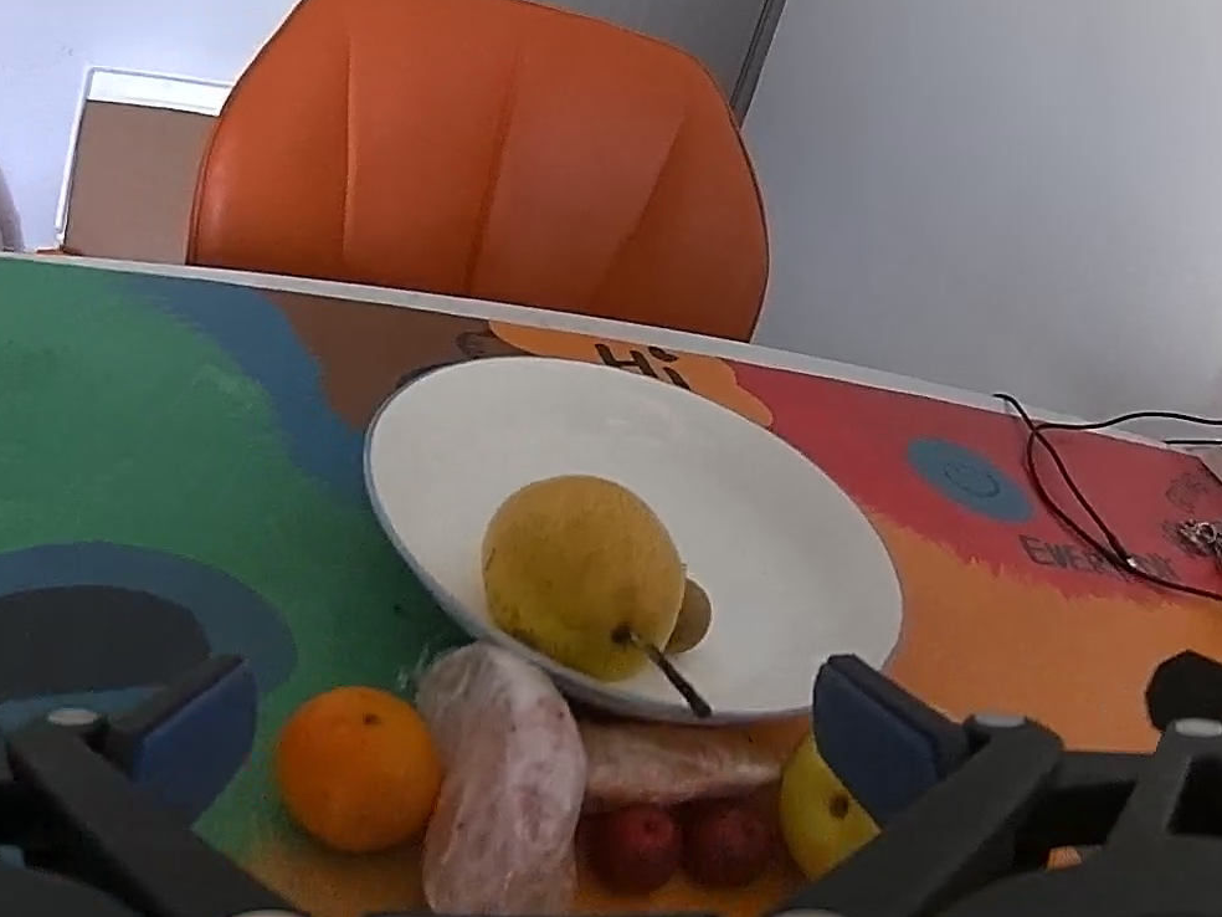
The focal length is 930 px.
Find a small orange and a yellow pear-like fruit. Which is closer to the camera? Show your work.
Small orange: pixel (353, 754), depth ≈ 20.7 cm
Yellow pear-like fruit: pixel (581, 569), depth ≈ 24.9 cm
Comparison: 20.7 < 24.9
Closer: small orange
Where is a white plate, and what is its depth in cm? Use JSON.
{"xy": [787, 558], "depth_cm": 36.4}
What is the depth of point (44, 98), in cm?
156.3
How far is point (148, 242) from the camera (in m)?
1.674
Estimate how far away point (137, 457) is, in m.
0.329
